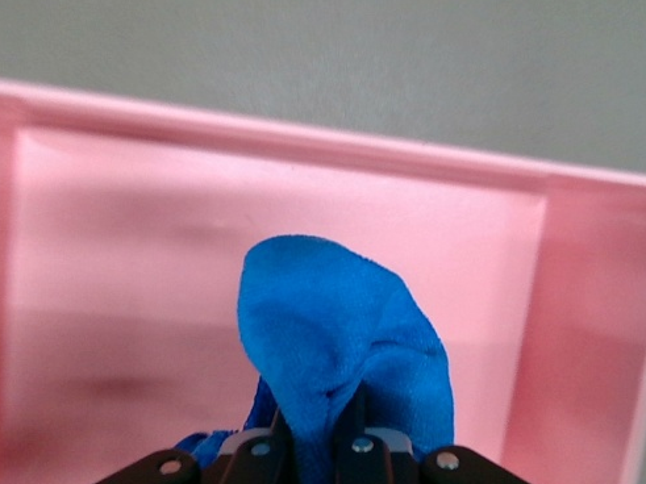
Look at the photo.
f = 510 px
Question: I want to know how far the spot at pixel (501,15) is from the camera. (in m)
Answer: Approx. 0.282 m.

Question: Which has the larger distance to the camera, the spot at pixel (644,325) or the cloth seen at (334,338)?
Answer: The spot at pixel (644,325).

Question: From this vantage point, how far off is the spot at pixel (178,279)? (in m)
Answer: Approx. 0.285 m.

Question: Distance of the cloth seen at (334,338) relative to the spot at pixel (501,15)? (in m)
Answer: Approx. 0.237 m.

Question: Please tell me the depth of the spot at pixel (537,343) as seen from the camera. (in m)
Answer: Approx. 0.299 m.

